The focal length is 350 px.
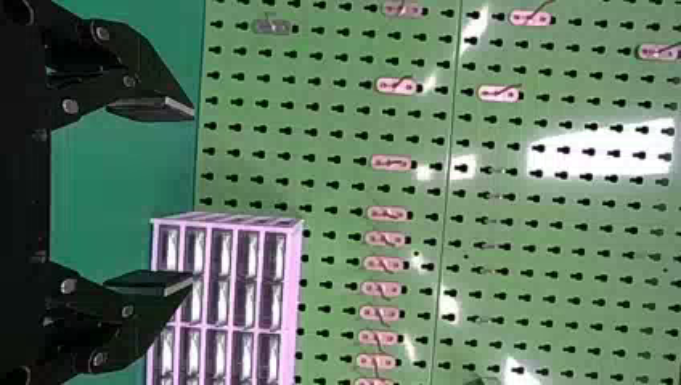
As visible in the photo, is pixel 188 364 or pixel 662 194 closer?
pixel 188 364

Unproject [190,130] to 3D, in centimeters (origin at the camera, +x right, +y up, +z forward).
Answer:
(-28.2, 12.1, 65.1)

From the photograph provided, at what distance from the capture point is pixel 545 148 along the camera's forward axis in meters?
0.68

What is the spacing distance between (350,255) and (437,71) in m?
0.40

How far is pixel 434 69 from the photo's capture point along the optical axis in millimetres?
672

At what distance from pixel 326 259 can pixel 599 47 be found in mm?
681

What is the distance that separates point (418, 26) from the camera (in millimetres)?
670

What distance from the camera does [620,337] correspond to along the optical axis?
68.8cm

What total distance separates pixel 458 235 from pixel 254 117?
0.46 metres

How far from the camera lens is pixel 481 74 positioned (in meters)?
0.67

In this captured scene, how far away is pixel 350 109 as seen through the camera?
26.62 inches

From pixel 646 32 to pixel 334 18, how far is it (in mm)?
603

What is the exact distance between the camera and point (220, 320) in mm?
539

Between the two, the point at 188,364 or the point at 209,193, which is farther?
the point at 209,193

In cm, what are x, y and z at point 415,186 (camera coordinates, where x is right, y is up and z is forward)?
(14.7, 1.6, 67.9)

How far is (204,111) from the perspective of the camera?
67.9cm

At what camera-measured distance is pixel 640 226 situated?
68.0 cm

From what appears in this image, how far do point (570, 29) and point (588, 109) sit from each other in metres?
0.16

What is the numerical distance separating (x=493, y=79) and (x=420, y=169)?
8.90 inches

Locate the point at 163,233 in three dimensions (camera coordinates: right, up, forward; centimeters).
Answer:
(-27.7, -6.0, 53.9)

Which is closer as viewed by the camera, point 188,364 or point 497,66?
point 188,364
